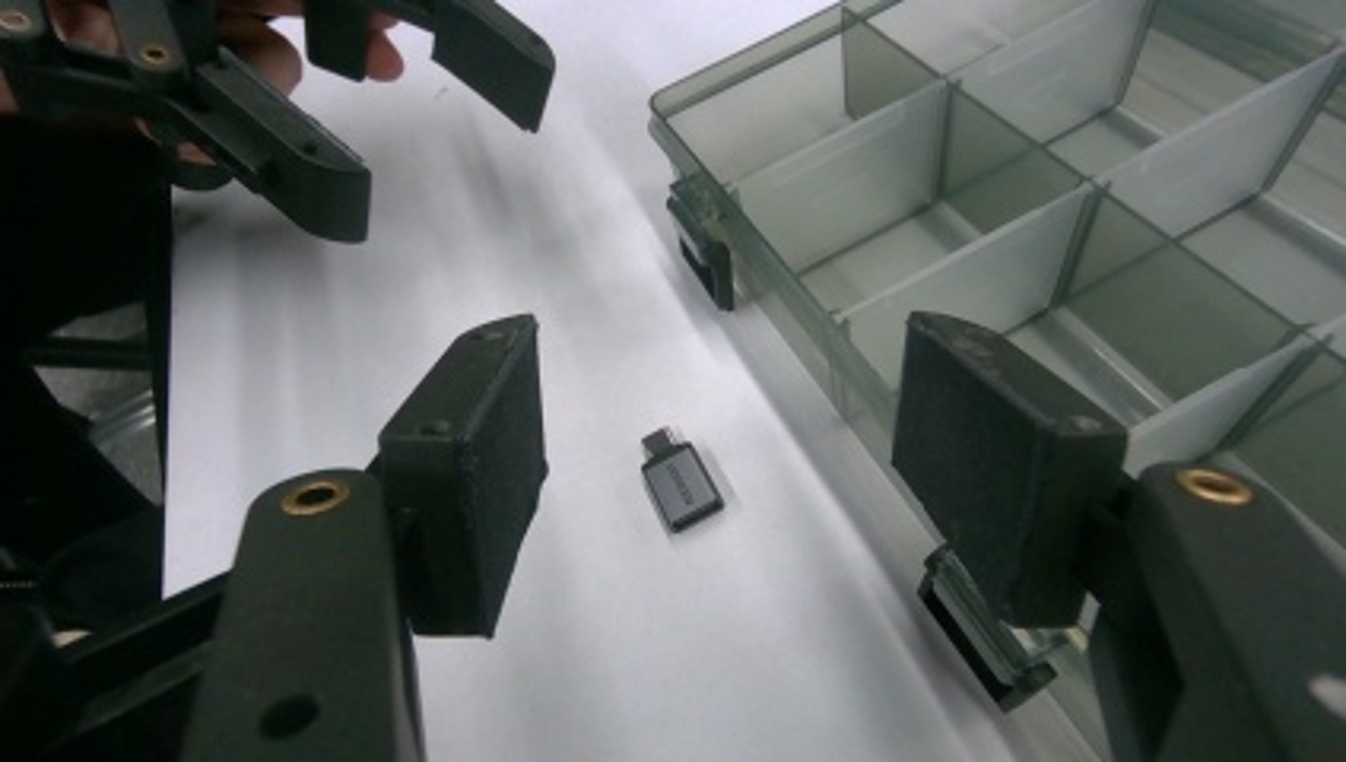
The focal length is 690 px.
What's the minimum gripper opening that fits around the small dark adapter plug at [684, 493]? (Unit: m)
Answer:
0.013m
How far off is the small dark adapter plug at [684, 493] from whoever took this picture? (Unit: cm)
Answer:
16.5cm
